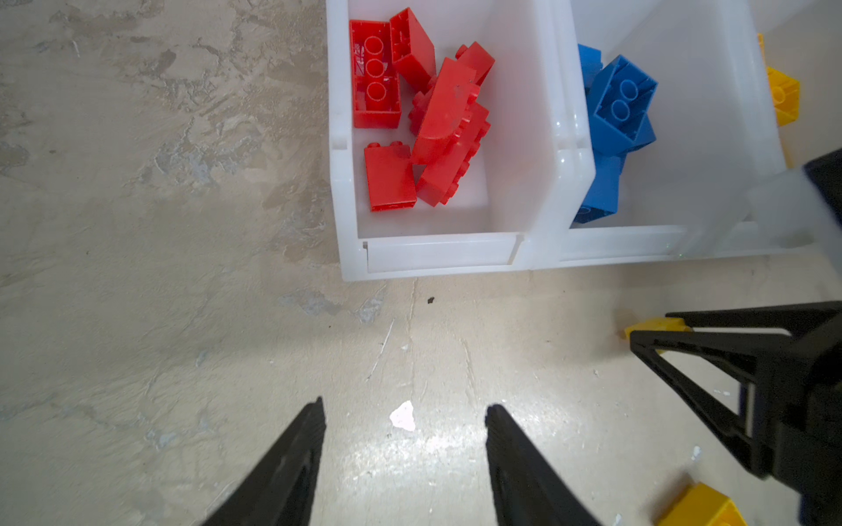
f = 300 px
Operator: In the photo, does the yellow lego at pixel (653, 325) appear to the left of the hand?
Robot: No.
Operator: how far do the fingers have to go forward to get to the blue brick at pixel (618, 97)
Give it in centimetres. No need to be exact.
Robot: Only counting the approach direction, the blue brick at pixel (618, 97) is forward of the fingertip plane by 15 centimetres.
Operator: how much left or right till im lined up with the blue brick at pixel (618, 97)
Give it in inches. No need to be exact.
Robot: For the fingers to line up with the blue brick at pixel (618, 97), the hand should shift 6 inches to the right.
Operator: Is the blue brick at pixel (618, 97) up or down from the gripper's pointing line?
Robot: For pointing at the blue brick at pixel (618, 97), the required vertical shift in the tool frame is up.
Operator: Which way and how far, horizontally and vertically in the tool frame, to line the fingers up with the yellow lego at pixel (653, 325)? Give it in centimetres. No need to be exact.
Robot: The alignment correction needed for the yellow lego at pixel (653, 325) in the end effector's frame is 18 centimetres to the right and 5 centimetres down.
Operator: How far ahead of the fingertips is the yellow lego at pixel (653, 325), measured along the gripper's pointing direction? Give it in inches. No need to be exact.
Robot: The forward offset of the yellow lego at pixel (653, 325) from the gripper's fingertips along the gripper's axis is 4 inches.
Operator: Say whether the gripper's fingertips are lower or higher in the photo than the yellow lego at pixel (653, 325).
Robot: The gripper's fingertips are lower in the photo.
